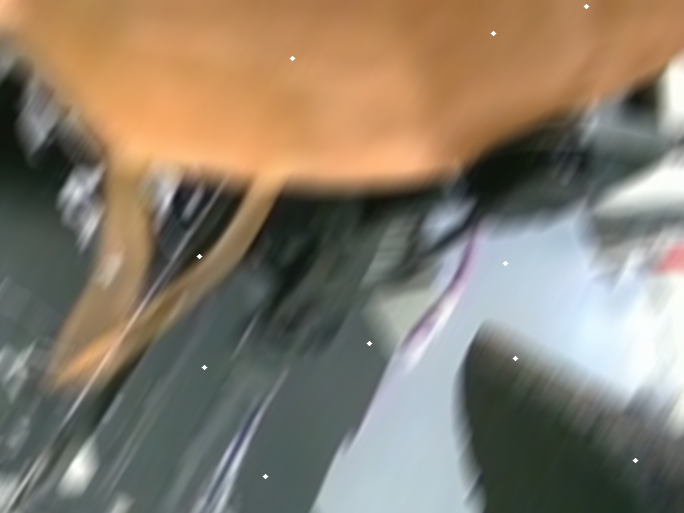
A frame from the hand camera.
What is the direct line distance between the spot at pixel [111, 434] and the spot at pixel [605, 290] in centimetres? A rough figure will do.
53 cm
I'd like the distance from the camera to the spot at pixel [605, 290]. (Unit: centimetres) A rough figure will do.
77 cm
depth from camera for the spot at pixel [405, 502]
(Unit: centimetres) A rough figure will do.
48 cm
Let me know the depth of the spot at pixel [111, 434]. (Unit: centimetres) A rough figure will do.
32 cm
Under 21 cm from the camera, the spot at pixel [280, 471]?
no
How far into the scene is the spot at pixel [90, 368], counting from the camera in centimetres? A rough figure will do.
32 cm
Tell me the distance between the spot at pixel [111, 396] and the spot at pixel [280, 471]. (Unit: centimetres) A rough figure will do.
10 cm
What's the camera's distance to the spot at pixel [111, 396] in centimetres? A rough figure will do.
33 cm
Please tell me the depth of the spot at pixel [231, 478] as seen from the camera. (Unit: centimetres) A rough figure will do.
37 cm
